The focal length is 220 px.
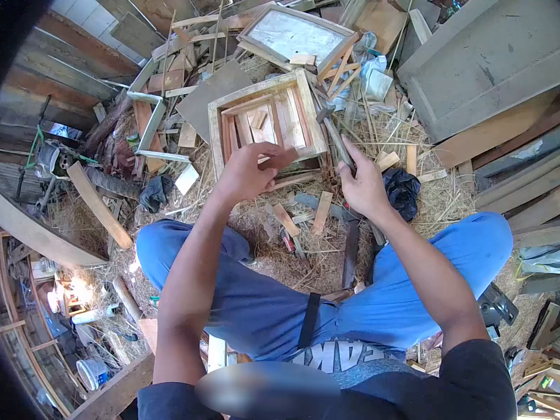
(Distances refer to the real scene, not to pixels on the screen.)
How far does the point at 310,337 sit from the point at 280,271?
0.40 metres

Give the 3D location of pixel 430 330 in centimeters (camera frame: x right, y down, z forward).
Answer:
(30.9, 25.6, 32.0)

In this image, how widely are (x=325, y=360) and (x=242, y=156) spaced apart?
339 millimetres

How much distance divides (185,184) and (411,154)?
930 millimetres

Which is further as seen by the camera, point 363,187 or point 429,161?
point 429,161

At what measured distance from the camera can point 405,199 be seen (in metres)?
0.62

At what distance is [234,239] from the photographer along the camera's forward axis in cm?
63.1

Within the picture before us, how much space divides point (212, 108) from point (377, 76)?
0.62 meters

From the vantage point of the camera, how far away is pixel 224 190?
30.4 cm

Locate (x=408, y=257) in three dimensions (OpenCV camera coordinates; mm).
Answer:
(205, 77, 297)

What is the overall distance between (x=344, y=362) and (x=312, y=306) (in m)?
0.18

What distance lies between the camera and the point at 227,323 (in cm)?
37.6

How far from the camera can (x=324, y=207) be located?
2.309 feet

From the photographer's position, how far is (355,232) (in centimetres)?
69.6

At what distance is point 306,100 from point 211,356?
36.29 inches

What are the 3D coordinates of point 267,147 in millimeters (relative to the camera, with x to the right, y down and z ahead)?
(-25, -112, 380)

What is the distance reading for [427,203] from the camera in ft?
2.09

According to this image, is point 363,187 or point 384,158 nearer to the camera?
point 363,187

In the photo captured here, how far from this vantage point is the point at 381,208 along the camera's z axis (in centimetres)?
31.5

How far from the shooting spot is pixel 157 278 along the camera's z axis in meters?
0.32
